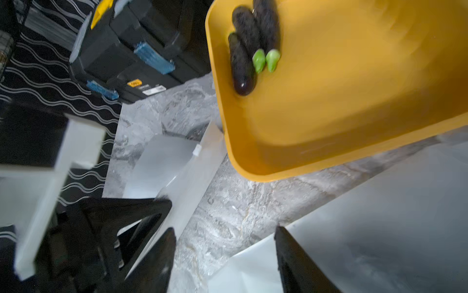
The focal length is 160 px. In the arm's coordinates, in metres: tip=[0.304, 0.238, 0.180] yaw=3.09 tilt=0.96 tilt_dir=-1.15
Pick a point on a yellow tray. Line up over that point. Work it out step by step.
Yellow tray: pixel (366, 88)
Going straight down, the gripper lands at: (293, 220)
Error right in the picture ≈ 0.112 m
Error up in the picture ≈ 0.151 m
Picture right, in the arm's axes = (cos(yaw), sin(yaw)) = (cos(3.09), sin(3.09)) = (-0.999, 0.052)
Picture up, in the arm's axes = (-sin(yaw), cos(yaw)) = (-0.052, -0.999)
Move = error right × picture right + error up × picture up = 0.112 × (-0.999, 0.052) + 0.151 × (-0.052, -0.999) = (-0.120, -0.145) m
Goal = tip + move = (0.304, 0.238) + (-0.120, -0.145) = (0.184, 0.093) m
Length of the move = √((-0.120)² + (-0.145)²) = 0.188 m
Already lined up (within 0.02 m)? 0.188 ≥ 0.02, so no
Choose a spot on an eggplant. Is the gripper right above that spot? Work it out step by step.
Eggplant: pixel (244, 76)
Going straight down, the gripper lands at: (293, 220)
Error right in the picture ≈ -0.043 m
Error up in the picture ≈ 0.213 m
Picture right, in the arm's axes = (cos(yaw), sin(yaw)) = (cos(3.09), sin(3.09)) = (-0.999, 0.052)
Picture up, in the arm's axes = (-sin(yaw), cos(yaw)) = (-0.052, -0.999)
Move = error right × picture right + error up × picture up = -0.043 × (-0.999, 0.052) + 0.213 × (-0.052, -0.999) = (0.032, -0.215) m
Goal = tip + move = (0.304, 0.238) + (0.032, -0.215) = (0.336, 0.023) m
Length of the move = √(0.032² + (-0.215)²) = 0.217 m
Lined up (within 0.02 m)? 0.217 ≥ 0.02, so no
